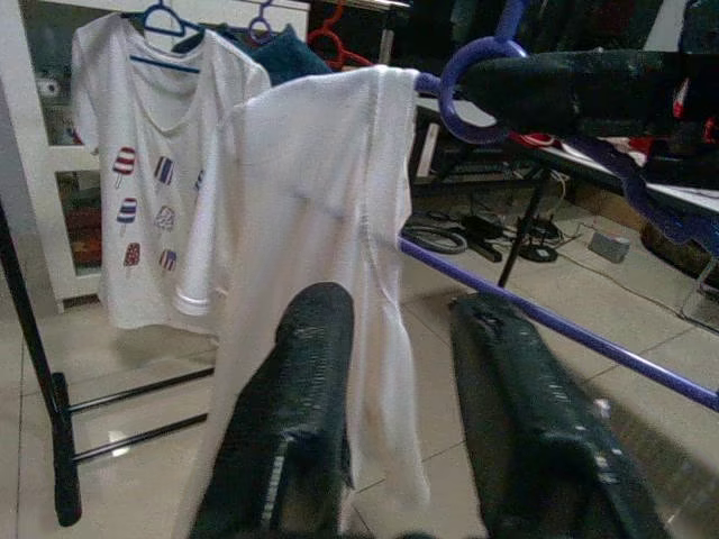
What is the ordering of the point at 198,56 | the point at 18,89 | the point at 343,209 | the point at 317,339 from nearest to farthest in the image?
the point at 317,339 < the point at 343,209 < the point at 198,56 < the point at 18,89

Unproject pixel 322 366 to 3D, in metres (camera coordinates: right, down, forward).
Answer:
(-0.006, 0.015, 0.069)

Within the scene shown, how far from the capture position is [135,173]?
80.9 centimetres

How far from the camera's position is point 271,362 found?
7.2 cm

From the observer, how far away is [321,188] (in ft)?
0.949

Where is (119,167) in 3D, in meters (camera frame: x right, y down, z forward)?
(-0.435, -0.183, 0.798)

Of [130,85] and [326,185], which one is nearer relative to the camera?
[326,185]

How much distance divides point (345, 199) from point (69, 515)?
2.867ft

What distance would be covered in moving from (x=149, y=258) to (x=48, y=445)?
0.443 m

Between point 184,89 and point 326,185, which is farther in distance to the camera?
point 184,89

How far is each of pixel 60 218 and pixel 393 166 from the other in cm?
117.7

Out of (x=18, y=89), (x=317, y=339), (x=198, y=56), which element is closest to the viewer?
(x=317, y=339)

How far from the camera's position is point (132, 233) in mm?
854

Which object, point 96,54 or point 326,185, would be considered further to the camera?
point 96,54

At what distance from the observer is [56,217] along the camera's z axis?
3.731 feet

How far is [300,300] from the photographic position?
8.6 cm

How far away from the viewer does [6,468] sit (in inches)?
34.45

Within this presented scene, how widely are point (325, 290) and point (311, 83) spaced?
8.66 inches

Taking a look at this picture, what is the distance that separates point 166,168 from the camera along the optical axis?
2.607 feet

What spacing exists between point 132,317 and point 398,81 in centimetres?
85.5

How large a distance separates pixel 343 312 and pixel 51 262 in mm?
1369

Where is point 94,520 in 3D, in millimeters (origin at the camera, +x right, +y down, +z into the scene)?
(-492, 452, 822)

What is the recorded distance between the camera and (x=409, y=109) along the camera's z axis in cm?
26.2
